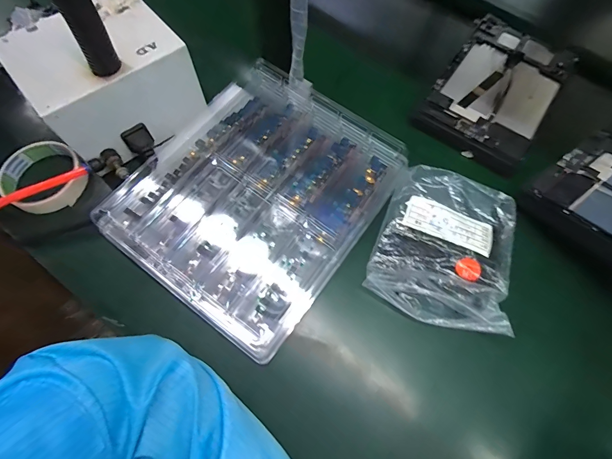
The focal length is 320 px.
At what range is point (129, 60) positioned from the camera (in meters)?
0.32

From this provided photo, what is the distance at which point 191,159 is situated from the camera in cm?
36.6

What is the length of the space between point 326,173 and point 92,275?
1.014 ft

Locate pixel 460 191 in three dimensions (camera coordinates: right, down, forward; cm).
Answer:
(17.7, -4.4, 36.9)

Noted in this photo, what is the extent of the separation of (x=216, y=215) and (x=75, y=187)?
17.0cm

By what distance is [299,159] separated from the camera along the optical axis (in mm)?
368

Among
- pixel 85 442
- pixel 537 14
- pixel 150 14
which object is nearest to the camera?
pixel 85 442

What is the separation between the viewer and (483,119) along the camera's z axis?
41.6 centimetres

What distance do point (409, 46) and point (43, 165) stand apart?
0.86m

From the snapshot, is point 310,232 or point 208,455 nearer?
point 208,455

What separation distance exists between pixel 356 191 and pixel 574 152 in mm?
262

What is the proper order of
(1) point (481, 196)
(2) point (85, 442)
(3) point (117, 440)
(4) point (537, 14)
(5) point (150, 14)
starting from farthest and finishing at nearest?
(4) point (537, 14) → (1) point (481, 196) → (5) point (150, 14) → (3) point (117, 440) → (2) point (85, 442)

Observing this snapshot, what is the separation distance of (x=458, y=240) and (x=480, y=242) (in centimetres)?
2.5

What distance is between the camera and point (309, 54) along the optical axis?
2.505 ft

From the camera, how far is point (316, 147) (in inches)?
14.69

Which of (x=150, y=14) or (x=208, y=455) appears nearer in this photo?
(x=208, y=455)

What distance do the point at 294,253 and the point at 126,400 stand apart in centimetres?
17.9

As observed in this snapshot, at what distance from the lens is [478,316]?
12.40 inches

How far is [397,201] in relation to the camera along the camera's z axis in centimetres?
37.5

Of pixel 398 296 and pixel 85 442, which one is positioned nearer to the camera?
pixel 85 442

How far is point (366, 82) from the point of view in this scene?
89.8cm

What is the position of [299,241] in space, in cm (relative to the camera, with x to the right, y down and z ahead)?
(-0.7, 1.3, 32.9)

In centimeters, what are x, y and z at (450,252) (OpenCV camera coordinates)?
(15.8, 2.5, 35.1)
